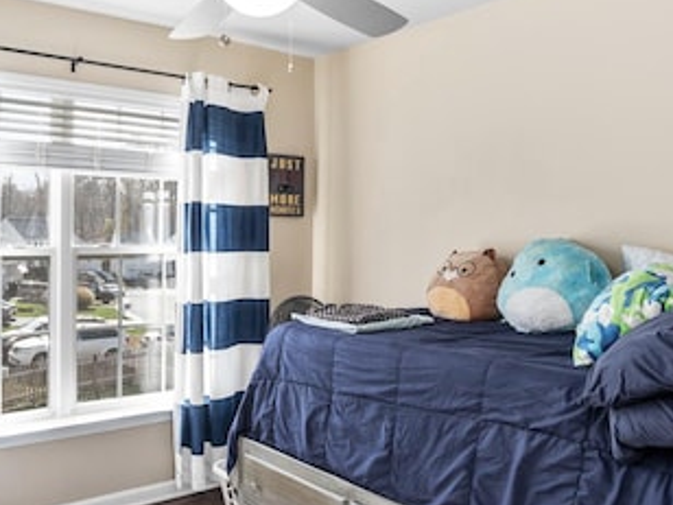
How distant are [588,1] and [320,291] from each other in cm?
202

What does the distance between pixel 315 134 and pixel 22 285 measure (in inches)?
75.7

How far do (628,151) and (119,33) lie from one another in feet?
7.67

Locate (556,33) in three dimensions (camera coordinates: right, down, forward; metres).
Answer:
(0.91, -0.92, 2.99)

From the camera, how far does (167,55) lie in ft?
10.9

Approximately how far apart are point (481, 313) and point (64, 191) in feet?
6.55

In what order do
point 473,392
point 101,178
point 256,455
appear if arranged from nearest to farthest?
point 473,392 < point 256,455 < point 101,178

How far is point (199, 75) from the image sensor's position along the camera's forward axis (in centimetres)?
330

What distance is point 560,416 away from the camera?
1776mm

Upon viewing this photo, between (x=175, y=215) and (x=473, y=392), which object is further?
(x=175, y=215)

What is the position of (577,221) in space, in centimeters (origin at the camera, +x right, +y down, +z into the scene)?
(99, -12, 294)

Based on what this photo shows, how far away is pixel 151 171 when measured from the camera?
10.7 feet

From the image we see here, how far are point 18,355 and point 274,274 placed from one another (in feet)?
4.91

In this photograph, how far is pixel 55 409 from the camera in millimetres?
3028

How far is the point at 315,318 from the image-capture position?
8.83ft

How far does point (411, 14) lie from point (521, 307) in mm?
1555

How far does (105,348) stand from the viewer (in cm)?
322

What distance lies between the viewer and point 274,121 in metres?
3.82

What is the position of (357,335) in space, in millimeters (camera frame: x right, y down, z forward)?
(65, 308, 2455)

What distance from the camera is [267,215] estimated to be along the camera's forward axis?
3591mm

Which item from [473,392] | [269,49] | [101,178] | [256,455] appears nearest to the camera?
[473,392]

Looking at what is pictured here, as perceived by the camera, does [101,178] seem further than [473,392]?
Yes
